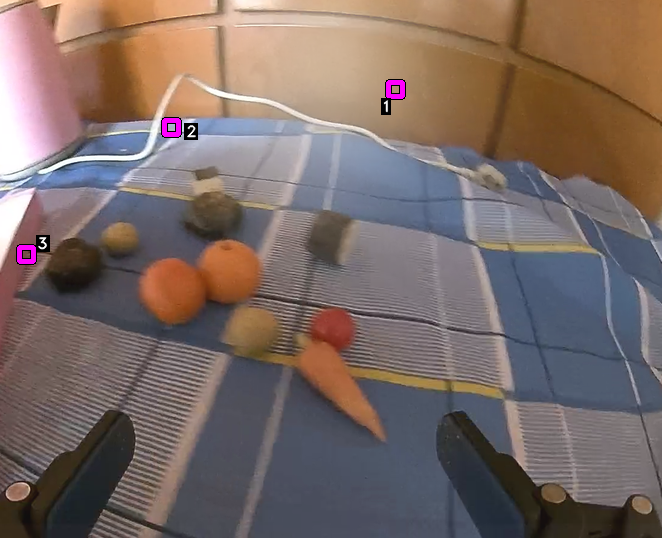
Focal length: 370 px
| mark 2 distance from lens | 0.454 m |
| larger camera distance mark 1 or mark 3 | Mark 1 |
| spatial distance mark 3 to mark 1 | 0.466 m |
